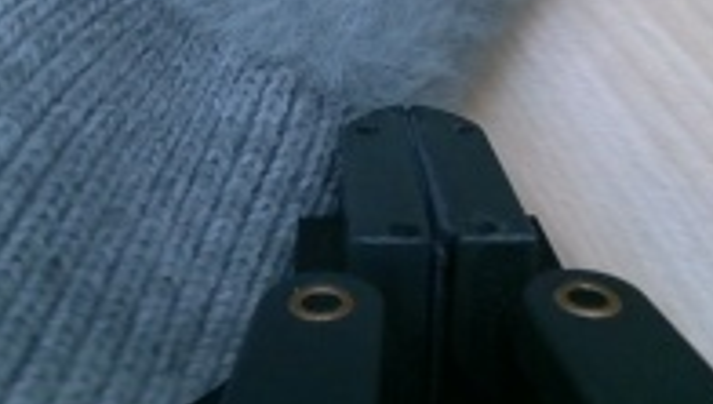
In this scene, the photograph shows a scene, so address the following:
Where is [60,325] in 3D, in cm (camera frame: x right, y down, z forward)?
(-3.4, 1.4, 9.2)

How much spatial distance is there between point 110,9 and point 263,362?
66mm

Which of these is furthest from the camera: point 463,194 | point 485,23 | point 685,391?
point 485,23

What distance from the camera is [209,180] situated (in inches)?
3.92

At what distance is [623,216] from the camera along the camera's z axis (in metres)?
0.123

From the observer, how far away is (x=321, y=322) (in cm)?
6.7

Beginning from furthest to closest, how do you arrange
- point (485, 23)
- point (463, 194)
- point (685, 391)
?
point (485, 23)
point (463, 194)
point (685, 391)

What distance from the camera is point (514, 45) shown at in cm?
12.4

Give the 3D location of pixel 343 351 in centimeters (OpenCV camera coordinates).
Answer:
(-0.1, 1.1, 6.3)

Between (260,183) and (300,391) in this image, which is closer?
(300,391)

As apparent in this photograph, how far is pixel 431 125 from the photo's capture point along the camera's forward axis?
9.8 cm

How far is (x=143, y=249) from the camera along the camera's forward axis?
9.6 centimetres

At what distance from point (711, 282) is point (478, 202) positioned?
5.6 centimetres

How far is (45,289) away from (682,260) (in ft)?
0.292

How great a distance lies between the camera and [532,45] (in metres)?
0.128

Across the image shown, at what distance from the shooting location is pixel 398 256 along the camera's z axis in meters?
0.076

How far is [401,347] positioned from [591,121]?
6.5cm

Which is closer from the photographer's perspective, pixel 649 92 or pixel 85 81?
pixel 85 81

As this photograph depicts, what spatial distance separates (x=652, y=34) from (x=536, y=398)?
8.1 centimetres

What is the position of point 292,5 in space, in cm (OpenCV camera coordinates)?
(-0.9, -2.9, 11.4)

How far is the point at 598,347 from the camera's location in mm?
64

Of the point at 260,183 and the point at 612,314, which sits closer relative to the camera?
the point at 612,314

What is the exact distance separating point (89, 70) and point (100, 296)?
0.096 feet
